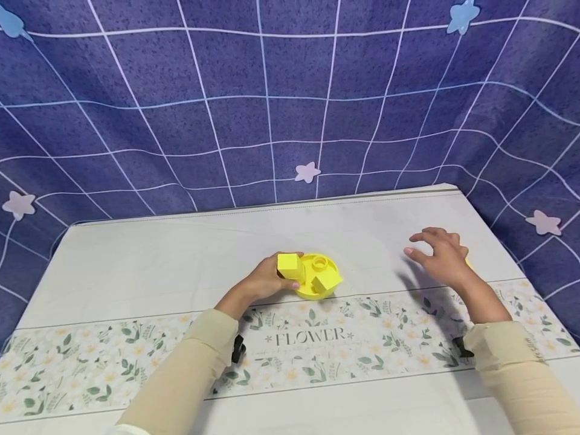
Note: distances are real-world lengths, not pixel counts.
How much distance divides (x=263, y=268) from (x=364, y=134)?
0.35m

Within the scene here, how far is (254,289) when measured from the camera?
0.48 m

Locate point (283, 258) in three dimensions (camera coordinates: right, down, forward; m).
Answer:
(-0.011, 0.083, 0.530)

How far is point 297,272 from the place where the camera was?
0.52 m

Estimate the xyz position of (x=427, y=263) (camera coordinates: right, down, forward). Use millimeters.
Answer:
(224, 83, 459)

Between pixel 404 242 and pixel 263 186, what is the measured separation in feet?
1.17

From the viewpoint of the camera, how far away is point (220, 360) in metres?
0.40

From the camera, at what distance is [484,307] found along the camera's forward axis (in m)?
0.39

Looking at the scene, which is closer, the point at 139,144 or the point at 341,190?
the point at 139,144

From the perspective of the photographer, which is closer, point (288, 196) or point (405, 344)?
point (405, 344)

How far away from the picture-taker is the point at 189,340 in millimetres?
393

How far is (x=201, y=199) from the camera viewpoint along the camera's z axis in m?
0.70

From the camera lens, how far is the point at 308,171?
0.66 meters

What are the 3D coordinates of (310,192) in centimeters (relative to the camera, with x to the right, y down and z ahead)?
(5.3, -6.9, 72.1)

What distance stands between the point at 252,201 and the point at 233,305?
33.5 centimetres

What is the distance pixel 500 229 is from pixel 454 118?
11.96 inches

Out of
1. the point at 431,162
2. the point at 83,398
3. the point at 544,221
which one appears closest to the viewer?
the point at 83,398

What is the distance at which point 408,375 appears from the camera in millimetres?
463

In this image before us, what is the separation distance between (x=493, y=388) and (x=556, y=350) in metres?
0.22

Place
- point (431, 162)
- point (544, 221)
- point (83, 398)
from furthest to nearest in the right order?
1. point (431, 162)
2. point (544, 221)
3. point (83, 398)

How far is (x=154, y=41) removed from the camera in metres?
0.41

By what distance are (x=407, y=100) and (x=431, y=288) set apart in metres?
0.40

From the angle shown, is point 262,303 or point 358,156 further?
point 358,156
